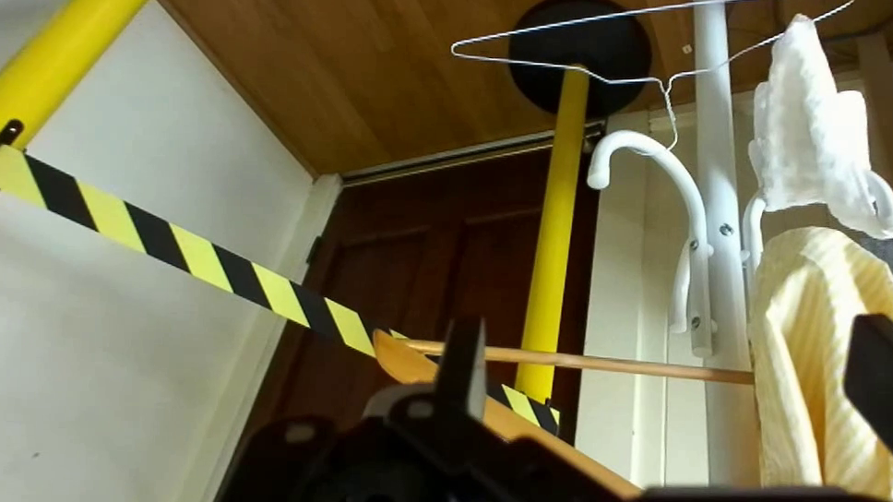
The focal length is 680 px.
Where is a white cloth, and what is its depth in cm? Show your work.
Position in the image: (804, 132)
Edges: (751, 161), (866, 119)
Span in the image = √((866 − 751)² + (161 − 119)²) = 122 px
Physical span ≈ 11.3 cm
Depth = focal length × physical span / span in the image = 680 × 11.3 / 122 = 63.0 cm
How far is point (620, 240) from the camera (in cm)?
153.3
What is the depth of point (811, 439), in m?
0.407
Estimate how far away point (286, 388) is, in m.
1.664
